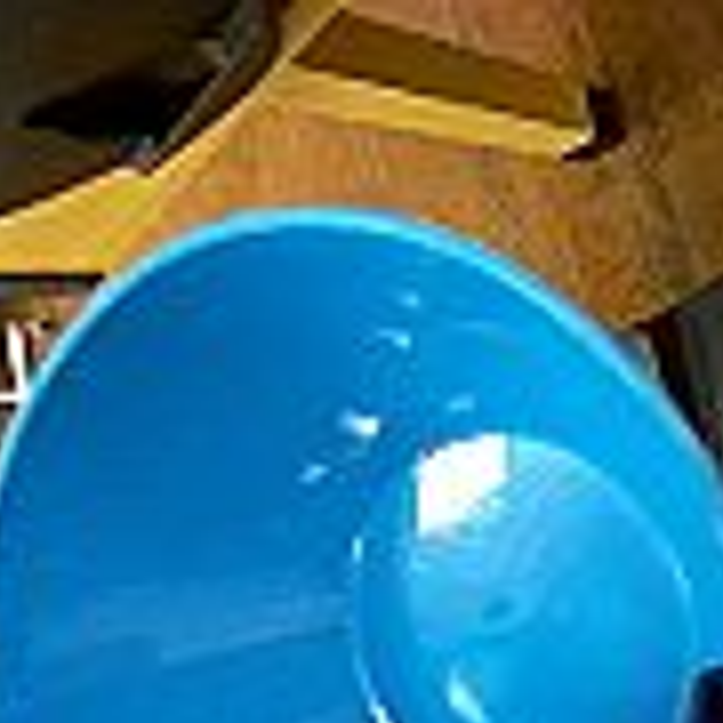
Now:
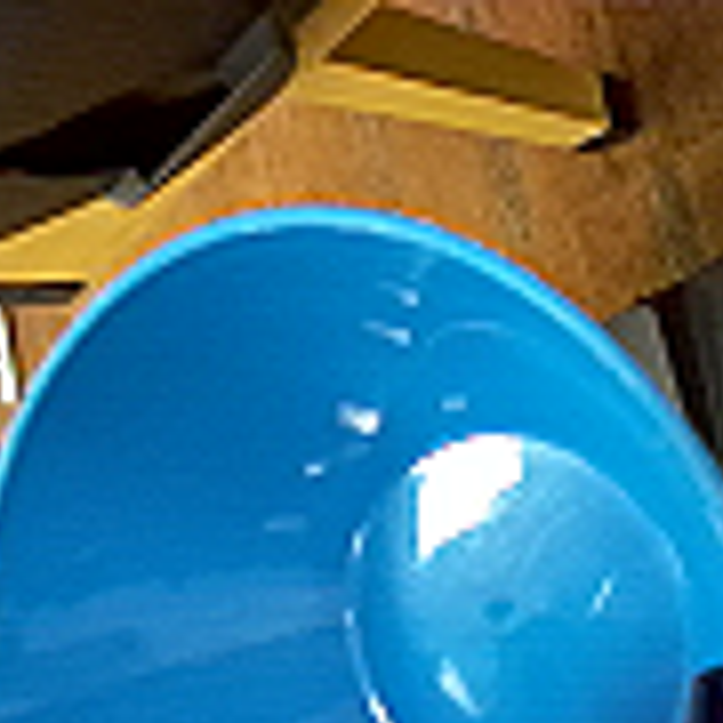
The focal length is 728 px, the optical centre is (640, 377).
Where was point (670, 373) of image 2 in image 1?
[663, 388]
